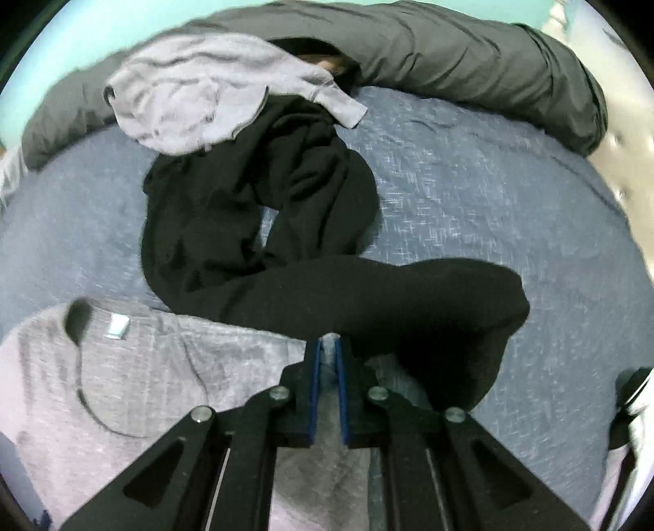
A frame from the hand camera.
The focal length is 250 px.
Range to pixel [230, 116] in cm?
21.8 centimetres.
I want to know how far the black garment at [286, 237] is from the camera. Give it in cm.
17.8 centimetres.
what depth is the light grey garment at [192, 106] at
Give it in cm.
25.1 centimetres.
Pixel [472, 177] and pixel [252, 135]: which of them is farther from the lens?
Pixel [472, 177].
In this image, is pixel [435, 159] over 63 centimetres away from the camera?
No.
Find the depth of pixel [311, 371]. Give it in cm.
9.2 centimetres.
